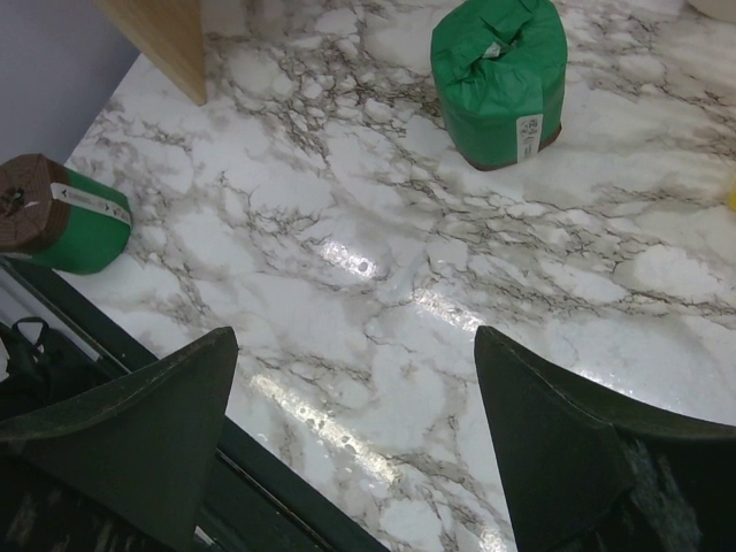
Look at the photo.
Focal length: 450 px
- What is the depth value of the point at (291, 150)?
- Estimated at 52.4 cm.
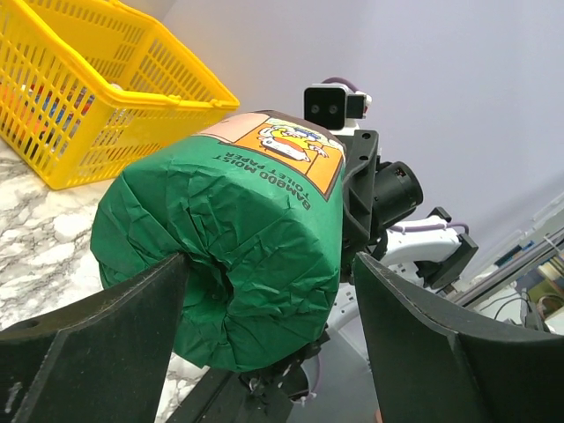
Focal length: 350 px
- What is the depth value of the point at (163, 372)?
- Estimated at 12.1 cm.
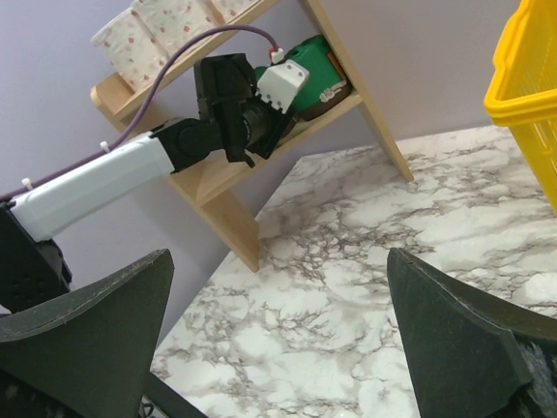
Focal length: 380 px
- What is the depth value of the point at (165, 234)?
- Estimated at 91.6 cm.
